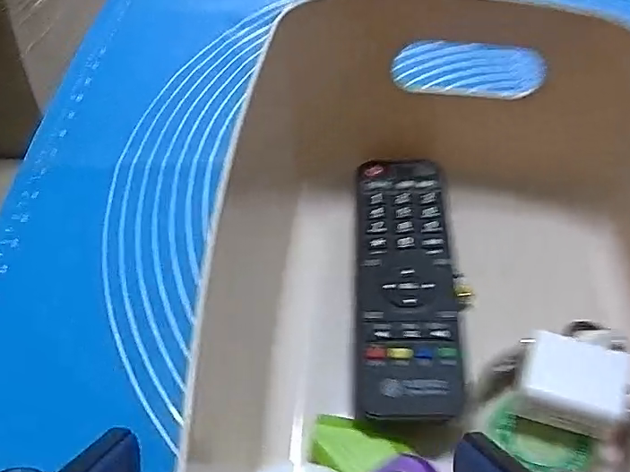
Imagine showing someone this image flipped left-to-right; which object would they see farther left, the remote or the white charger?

The white charger

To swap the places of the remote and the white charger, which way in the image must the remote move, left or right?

Right

